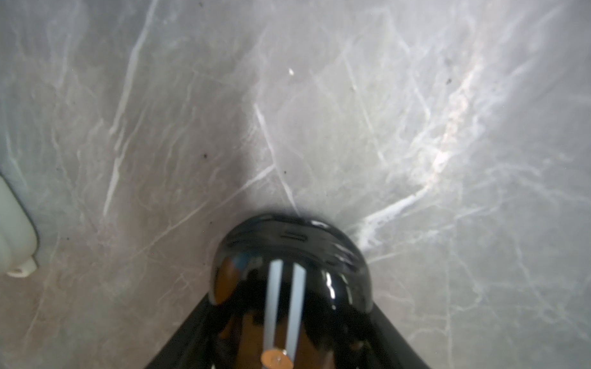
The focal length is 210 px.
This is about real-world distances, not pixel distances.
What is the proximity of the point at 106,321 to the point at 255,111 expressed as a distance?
160mm

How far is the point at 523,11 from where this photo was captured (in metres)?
0.06

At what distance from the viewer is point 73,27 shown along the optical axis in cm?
6.8

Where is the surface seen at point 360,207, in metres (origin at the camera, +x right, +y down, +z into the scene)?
(0.024, 0.008, 0.081)

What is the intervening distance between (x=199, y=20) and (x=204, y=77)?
15mm

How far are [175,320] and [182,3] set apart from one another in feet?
0.47

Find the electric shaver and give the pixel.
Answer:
(291, 256)

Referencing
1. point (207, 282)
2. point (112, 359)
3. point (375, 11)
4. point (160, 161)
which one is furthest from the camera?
point (112, 359)

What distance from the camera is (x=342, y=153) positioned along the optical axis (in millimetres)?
74

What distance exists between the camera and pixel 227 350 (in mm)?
67

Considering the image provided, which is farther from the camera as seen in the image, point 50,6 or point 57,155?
point 57,155

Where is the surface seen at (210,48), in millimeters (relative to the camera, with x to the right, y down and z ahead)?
(-27, -40, 66)

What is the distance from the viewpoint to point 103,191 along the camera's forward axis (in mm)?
93

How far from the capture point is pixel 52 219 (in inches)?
4.08

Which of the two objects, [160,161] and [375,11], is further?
[160,161]

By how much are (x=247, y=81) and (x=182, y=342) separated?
0.07 metres

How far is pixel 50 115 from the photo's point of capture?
8.1cm

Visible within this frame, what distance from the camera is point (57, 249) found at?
0.11 m
